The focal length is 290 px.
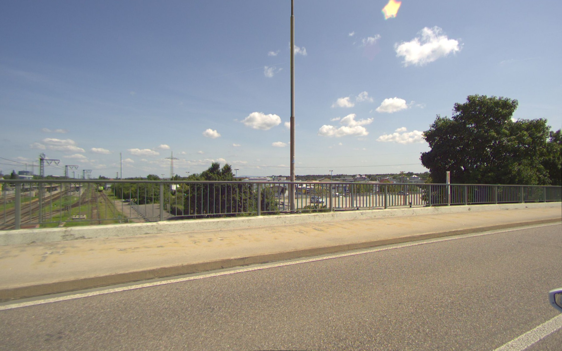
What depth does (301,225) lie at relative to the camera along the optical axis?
300 inches

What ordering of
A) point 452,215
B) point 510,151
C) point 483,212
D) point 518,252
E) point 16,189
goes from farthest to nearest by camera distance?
point 510,151
point 483,212
point 452,215
point 518,252
point 16,189

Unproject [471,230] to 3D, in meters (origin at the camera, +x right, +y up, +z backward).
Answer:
(5.32, -1.44, -8.11)

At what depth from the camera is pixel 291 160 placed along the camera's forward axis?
8748 millimetres

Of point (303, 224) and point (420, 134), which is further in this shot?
point (420, 134)

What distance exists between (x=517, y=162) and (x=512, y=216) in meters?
14.6

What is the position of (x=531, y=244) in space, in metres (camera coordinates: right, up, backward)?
(5.69, -1.47, -6.61)

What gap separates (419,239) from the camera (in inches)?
270

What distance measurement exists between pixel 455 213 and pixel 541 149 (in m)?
17.6

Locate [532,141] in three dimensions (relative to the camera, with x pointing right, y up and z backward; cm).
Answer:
(1861, 259, -2152)

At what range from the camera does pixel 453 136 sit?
26.4 metres

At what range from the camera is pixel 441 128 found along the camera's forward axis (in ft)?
77.3

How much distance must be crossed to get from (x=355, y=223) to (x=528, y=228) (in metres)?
5.35

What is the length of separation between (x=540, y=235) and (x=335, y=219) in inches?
210

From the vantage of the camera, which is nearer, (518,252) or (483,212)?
(518,252)

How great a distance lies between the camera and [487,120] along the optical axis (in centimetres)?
2160

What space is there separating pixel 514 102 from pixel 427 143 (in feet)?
23.8

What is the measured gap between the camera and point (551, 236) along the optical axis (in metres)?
7.55

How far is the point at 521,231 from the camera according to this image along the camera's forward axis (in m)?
8.19

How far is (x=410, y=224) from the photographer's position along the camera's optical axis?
8.15m

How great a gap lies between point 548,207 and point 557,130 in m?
13.8

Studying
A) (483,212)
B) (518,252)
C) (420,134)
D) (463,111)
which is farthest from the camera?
(420,134)

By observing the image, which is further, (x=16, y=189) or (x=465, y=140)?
(x=465, y=140)
